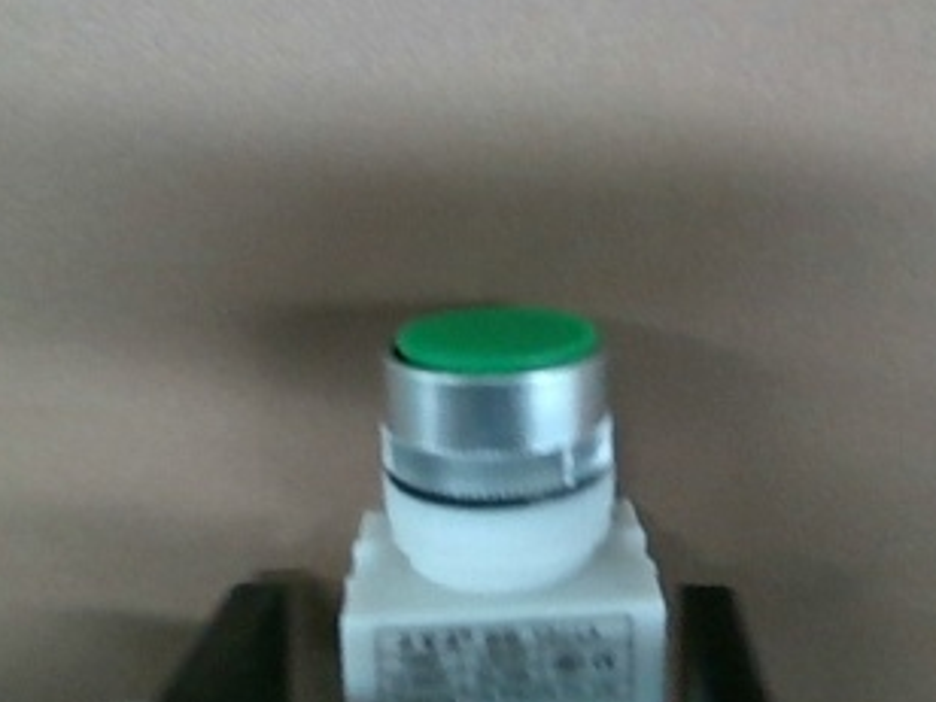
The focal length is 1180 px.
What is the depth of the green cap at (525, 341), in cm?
13.9
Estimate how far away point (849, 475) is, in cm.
16.0
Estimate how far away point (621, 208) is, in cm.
15.2
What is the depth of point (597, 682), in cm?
13.4
